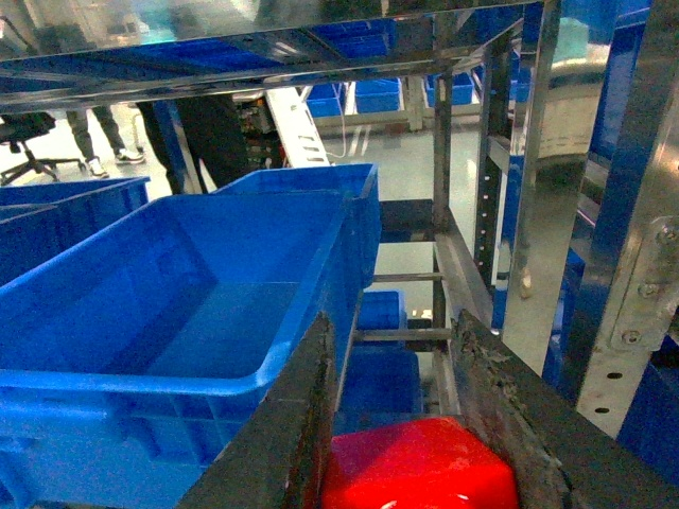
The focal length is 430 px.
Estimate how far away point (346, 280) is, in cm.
58.1
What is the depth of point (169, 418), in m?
0.290
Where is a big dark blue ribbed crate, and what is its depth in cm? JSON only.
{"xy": [159, 308], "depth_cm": 68.5}
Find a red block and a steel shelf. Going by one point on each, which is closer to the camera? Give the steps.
Red block: at (419, 468), depth ≈ 7.2 cm
Steel shelf: at (530, 212), depth ≈ 28.0 cm
Depths: 7.2 < 28.0
Closer to the camera: red block
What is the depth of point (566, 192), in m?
0.269
